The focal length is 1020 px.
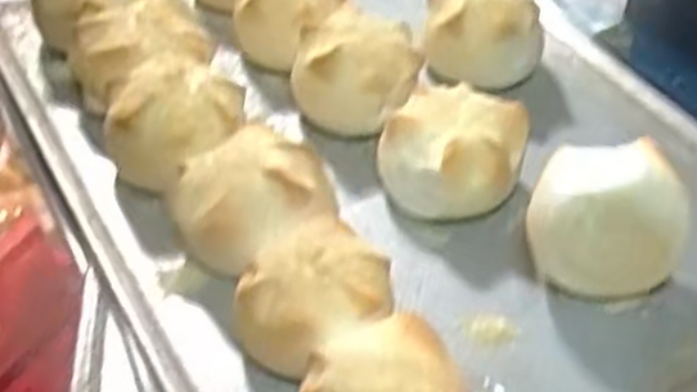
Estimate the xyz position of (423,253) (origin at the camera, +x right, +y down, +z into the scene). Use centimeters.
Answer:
(3.7, 2.9, 50.1)

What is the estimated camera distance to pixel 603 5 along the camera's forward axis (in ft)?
2.225

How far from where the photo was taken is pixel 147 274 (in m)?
0.482

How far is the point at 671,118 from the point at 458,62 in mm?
127

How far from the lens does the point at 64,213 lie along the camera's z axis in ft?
1.689

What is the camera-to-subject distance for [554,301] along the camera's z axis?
48.1 centimetres

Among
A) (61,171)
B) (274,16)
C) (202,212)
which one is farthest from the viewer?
(274,16)

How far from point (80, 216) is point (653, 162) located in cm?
27.6

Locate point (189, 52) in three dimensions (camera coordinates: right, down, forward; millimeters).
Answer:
(-87, -79, 560)

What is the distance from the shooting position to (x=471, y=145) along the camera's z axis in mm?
494

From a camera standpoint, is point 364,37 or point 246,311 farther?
point 364,37

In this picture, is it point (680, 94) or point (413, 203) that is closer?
point (413, 203)

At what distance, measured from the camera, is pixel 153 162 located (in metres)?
0.506

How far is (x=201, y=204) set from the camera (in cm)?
46.9

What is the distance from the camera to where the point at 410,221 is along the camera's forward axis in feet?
1.695

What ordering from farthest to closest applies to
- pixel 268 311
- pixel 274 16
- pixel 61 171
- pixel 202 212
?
1. pixel 274 16
2. pixel 61 171
3. pixel 202 212
4. pixel 268 311

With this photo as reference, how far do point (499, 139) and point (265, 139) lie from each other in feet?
0.376

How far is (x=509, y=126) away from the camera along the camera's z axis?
50.7cm

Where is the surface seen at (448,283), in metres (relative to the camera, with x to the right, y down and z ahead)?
(0.048, 0.042, 0.487)

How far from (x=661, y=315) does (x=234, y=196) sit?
0.207 meters

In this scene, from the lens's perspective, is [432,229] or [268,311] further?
[432,229]

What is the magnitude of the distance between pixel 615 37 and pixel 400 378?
0.357 metres

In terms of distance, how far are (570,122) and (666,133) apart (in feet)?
0.179
